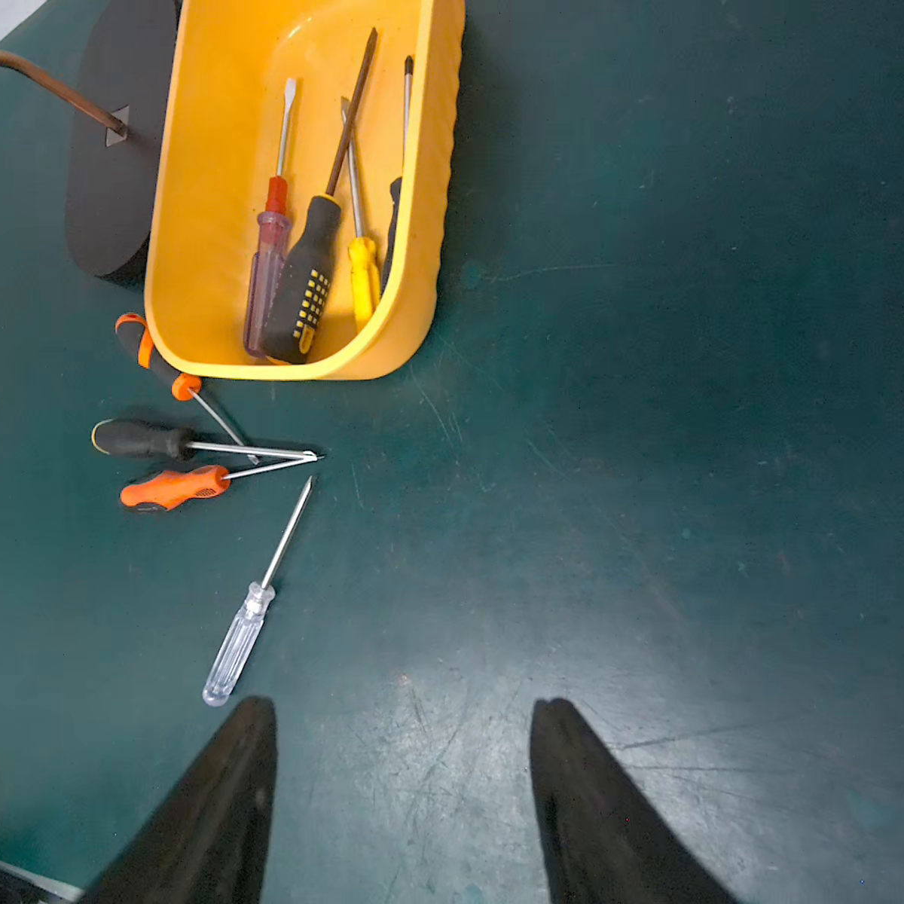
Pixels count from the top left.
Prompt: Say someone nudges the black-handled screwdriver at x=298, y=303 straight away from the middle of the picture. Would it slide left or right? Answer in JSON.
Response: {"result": "left"}

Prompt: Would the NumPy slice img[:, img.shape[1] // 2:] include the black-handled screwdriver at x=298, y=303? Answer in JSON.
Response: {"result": "no"}

